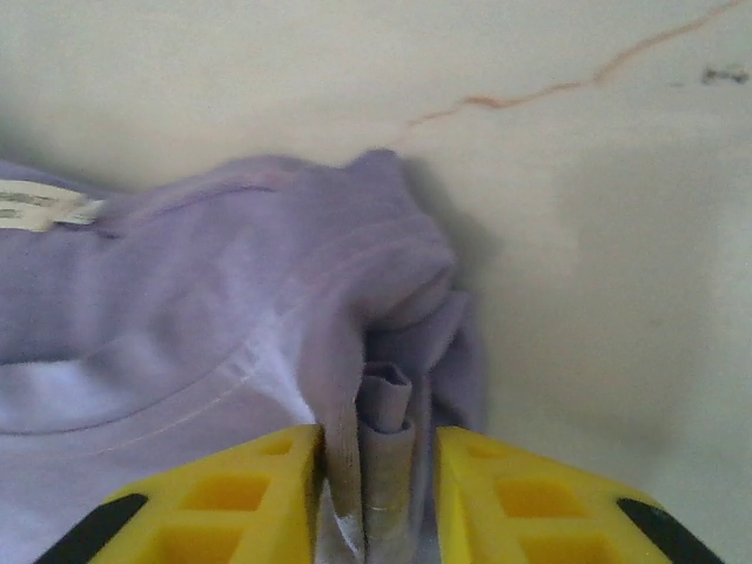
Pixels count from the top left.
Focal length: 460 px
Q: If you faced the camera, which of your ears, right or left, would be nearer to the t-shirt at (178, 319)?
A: right
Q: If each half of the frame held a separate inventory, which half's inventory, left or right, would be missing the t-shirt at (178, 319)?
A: right
